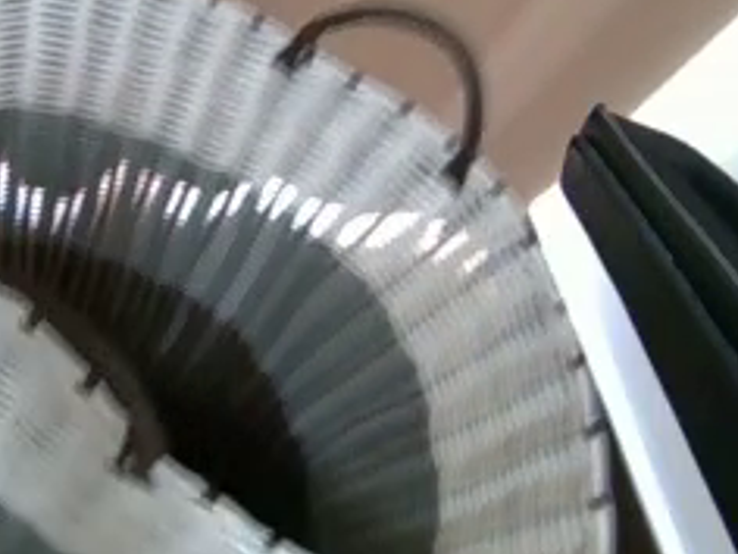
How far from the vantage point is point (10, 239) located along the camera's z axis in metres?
0.836

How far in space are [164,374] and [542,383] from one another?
37.7 cm

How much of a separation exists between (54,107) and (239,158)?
15.2 cm

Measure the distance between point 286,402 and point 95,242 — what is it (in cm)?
21.3

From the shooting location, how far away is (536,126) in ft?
3.972

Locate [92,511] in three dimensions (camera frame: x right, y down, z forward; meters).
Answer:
(-0.142, 0.122, 0.519)

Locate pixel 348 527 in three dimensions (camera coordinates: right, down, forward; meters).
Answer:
(-0.019, 0.186, 0.793)

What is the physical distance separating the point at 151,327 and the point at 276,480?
0.172 metres

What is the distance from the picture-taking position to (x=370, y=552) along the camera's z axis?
2.502 feet

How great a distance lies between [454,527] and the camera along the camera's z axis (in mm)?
697

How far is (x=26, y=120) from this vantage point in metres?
0.765

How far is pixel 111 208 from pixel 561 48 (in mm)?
521

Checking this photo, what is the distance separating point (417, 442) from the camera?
2.451 feet

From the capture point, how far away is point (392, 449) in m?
0.769

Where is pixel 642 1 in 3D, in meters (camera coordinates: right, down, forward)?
(0.262, -0.272, 1.059)

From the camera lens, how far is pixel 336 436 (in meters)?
0.827

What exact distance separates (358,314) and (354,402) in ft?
0.228

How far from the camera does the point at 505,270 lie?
27.17 inches
